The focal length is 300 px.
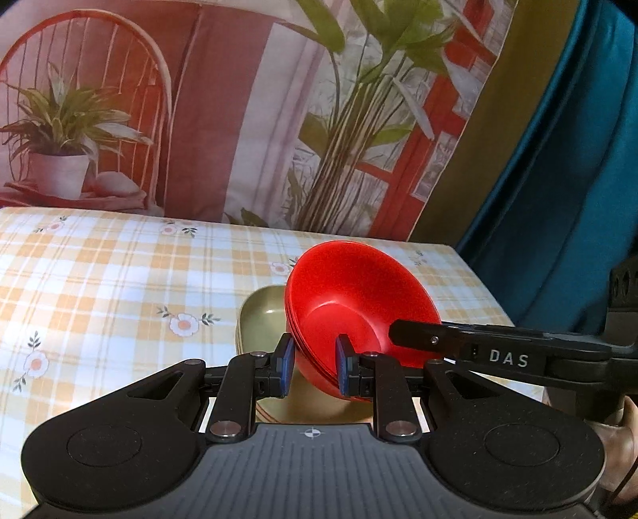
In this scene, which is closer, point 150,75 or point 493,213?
point 150,75

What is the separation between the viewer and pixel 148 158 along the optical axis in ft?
1.344

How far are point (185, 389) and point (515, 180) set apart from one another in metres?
0.778

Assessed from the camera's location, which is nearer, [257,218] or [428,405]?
[428,405]

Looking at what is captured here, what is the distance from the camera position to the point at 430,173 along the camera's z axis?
1.709 feet

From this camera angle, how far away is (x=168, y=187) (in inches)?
17.96

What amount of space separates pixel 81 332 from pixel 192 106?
0.341 meters

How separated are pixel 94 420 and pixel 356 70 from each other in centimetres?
48.4

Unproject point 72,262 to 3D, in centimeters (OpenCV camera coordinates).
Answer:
(-28.6, -0.7, 27.7)

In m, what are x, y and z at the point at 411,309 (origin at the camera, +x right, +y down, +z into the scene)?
(0.079, 0.031, 0.216)

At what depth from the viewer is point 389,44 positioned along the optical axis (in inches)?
13.62

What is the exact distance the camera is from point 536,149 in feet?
1.652

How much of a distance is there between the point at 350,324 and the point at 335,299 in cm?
2.2

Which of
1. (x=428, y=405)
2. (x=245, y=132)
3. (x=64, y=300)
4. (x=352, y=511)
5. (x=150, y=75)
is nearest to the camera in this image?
(x=352, y=511)

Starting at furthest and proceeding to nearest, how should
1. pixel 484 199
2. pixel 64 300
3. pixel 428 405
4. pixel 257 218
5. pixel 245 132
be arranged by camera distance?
pixel 484 199
pixel 257 218
pixel 245 132
pixel 64 300
pixel 428 405

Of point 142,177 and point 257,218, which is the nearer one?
point 142,177

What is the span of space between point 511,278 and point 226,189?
58.7cm

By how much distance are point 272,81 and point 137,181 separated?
0.278m

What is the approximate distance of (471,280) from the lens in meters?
0.517

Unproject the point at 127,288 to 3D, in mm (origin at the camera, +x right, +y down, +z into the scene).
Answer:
(-199, 22, 283)

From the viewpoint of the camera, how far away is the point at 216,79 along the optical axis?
350 millimetres

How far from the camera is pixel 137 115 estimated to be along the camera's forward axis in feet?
1.156

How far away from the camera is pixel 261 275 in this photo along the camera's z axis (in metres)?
0.370
